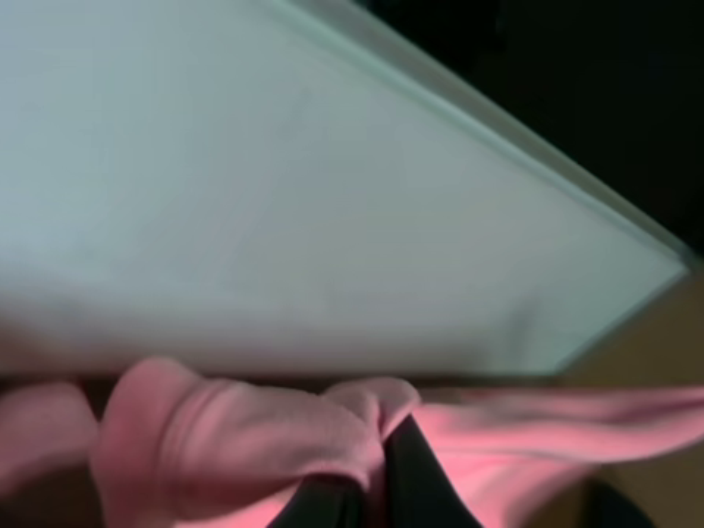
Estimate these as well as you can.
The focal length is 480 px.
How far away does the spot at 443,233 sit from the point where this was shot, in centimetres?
49.9 cm
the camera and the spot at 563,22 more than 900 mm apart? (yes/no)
no
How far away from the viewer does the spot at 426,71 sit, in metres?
0.379 m
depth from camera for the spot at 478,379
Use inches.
32.8 in
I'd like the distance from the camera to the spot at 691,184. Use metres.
0.933 m
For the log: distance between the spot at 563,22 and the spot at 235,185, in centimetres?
56.1 cm
